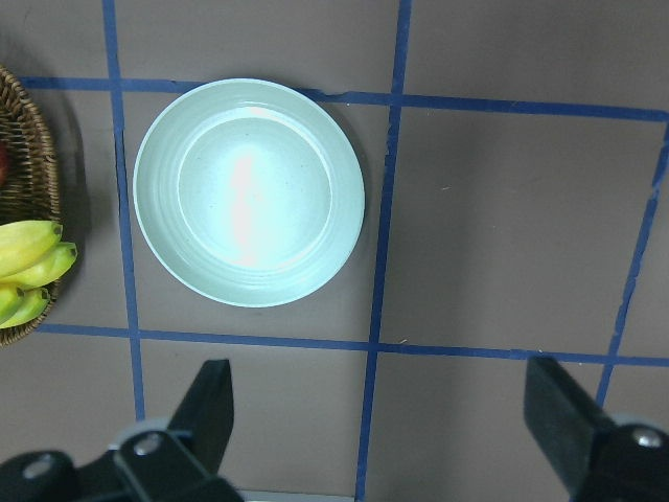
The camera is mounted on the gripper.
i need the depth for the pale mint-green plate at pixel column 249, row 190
About 42.9 cm.

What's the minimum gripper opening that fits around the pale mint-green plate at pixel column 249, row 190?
About 19.6 cm.

